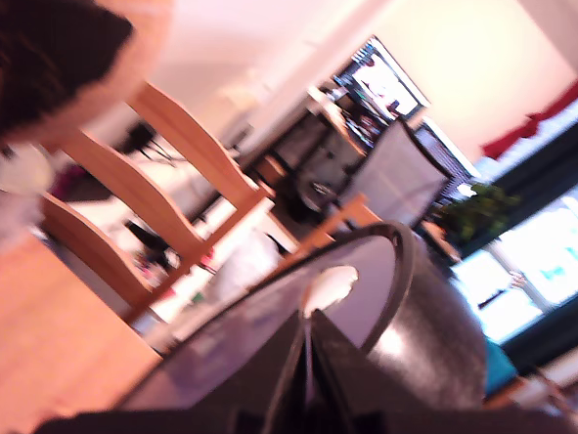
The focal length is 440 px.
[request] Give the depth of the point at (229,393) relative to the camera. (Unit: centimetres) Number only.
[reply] 8.5
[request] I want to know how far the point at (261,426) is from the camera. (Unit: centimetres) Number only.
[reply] 7.2
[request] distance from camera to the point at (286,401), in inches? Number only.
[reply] 3.6
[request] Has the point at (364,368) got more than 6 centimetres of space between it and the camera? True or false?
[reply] True
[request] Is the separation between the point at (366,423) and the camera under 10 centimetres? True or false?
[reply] True
